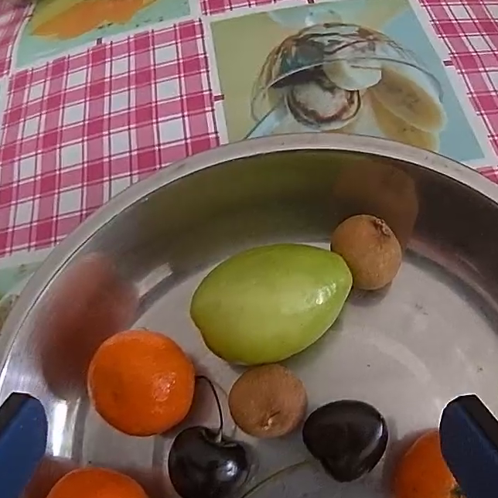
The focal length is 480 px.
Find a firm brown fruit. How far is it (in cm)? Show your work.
Location: (370, 247)
Edge pixels: (348, 219), (389, 283)
Apparent span = √((389 - 348)² + (283 - 219)²) = 76 px
Real span ≈ 2.8 cm
Distance = focal length · real span / apparent span = 480 · 2.8 / 76 = 17.7 cm
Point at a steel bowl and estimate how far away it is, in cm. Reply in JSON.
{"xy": [490, 307], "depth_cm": 16.3}
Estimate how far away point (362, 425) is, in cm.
14.1
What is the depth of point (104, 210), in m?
0.171
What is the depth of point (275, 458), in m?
0.161
